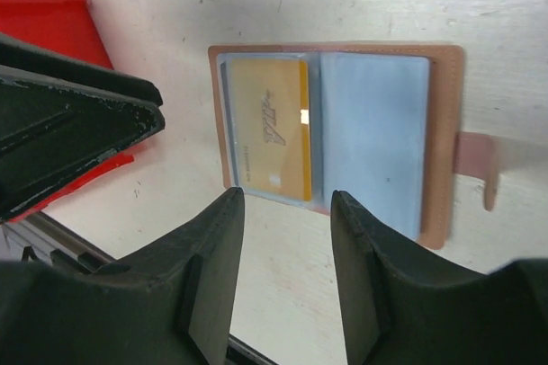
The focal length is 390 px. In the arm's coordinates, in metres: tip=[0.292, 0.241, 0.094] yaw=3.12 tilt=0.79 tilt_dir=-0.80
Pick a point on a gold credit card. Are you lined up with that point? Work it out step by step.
Gold credit card: pixel (266, 81)
Going straight down, the gripper lands at: (368, 144)
Gap right in the image ≈ -0.068 m
Gap up in the image ≈ 0.026 m
Image right, in the arm's axes = (cos(yaw), sin(yaw)) = (cos(3.12), sin(3.12)) = (-1.000, 0.022)
Image up, in the arm's axes = (-sin(yaw), cos(yaw)) = (-0.022, -1.000)
Move = gap right × image right + gap up × image up = -0.068 × (-1.000, 0.022) + 0.026 × (-0.022, -1.000) = (0.067, -0.027) m
New position = tip + move = (0.292, 0.241) + (0.067, -0.027) = (0.359, 0.214) m
Distance to move = √(0.067² + (-0.027)²) = 0.072 m
Lined up (within 0.02 m)? 0.072 ≥ 0.02, so no
